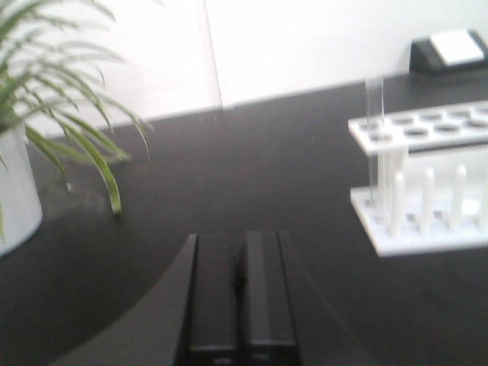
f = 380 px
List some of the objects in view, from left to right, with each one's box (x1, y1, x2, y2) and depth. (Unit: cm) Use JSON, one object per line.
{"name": "white plant pot", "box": [0, 125, 42, 255], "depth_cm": 45.2}
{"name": "white test tube rack", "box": [348, 101, 488, 256], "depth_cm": 35.6}

